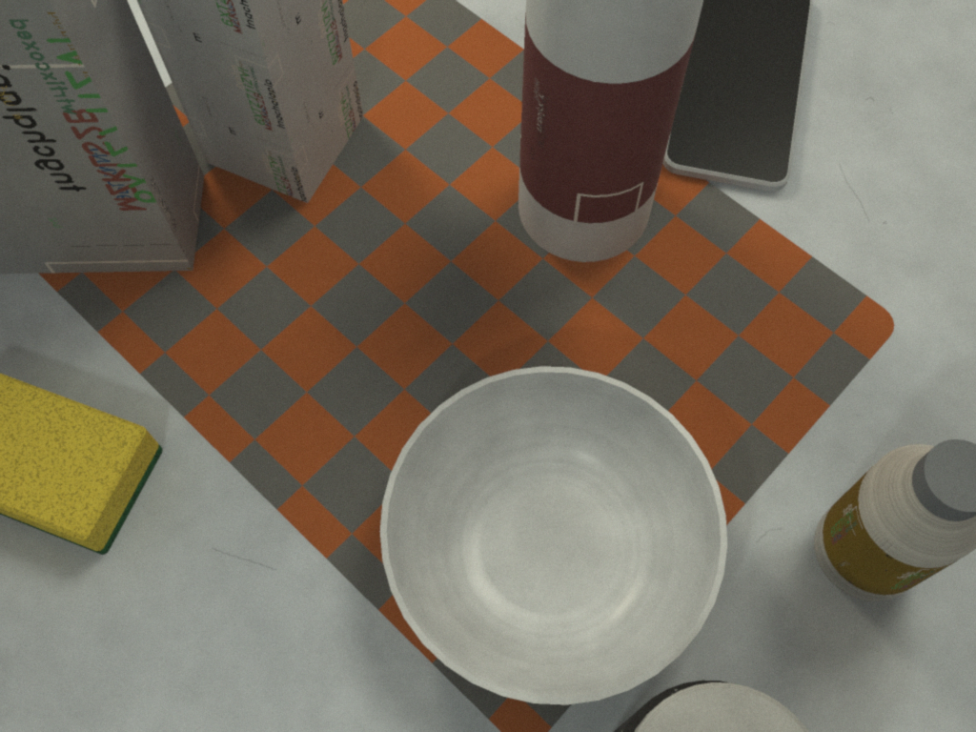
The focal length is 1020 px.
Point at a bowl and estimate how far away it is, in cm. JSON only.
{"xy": [554, 535], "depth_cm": 50.4}
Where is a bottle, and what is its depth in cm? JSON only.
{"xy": [901, 520], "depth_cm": 41.9}
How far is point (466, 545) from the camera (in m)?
0.501
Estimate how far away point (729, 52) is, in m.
0.626
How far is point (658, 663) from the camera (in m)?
0.440
